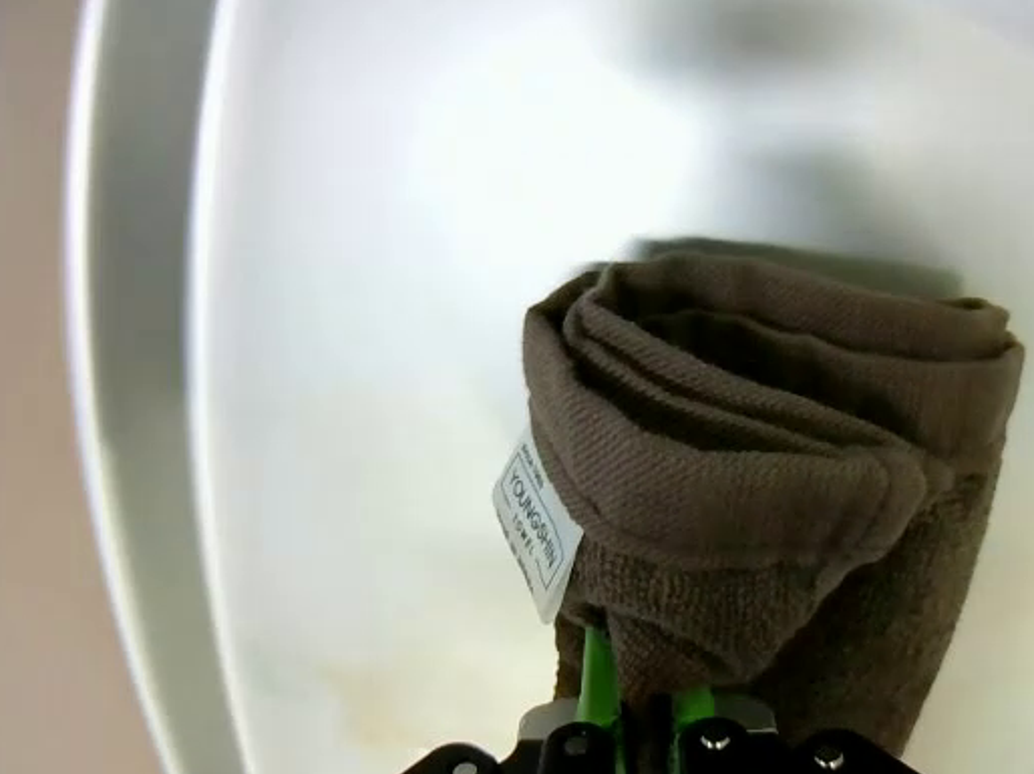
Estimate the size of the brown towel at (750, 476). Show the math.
Physical size ≈ 7.6 cm
Edges: (715, 684), (789, 252)
Size in pixels = √((789 - 715)² + (684 - 252)²) = 438 px
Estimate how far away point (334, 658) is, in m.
0.180
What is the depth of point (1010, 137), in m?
0.113
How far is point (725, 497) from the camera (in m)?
0.108
